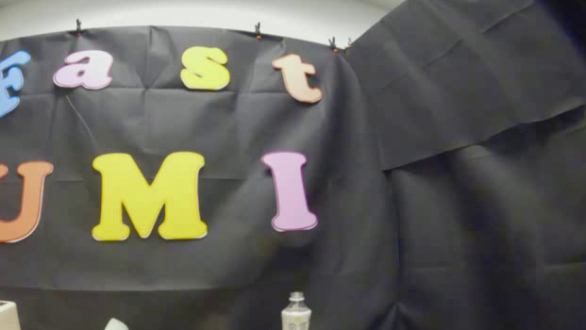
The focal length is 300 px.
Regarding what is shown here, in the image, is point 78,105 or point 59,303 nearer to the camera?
point 59,303

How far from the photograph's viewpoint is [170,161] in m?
0.897

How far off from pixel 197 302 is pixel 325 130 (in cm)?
83.8

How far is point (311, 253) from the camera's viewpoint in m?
0.986

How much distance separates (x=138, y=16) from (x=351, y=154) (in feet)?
3.821

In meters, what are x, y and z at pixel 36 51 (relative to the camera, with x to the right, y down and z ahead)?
(-0.933, -0.619, 0.827)

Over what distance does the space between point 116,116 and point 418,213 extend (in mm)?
1119

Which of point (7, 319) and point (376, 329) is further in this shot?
point (376, 329)

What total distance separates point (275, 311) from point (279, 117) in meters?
0.781

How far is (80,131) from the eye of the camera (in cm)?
80.2

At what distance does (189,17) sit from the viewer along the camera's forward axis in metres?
1.241

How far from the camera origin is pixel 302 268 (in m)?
0.948

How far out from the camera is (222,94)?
109.2cm

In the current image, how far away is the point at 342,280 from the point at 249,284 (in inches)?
13.73

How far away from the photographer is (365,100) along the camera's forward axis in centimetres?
132.9

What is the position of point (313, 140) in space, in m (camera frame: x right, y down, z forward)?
(0.082, -0.105, 1.153)

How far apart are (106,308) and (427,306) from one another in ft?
3.496

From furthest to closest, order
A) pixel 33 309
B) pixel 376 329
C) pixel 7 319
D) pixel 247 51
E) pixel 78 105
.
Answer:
pixel 247 51 > pixel 376 329 > pixel 78 105 > pixel 33 309 > pixel 7 319

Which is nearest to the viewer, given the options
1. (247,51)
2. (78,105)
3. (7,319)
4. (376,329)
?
(7,319)

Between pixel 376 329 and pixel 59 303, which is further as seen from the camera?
pixel 376 329

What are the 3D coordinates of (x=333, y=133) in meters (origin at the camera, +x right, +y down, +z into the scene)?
(0.167, -0.146, 1.203)

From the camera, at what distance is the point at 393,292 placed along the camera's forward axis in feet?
3.385

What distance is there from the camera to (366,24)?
173.9 centimetres
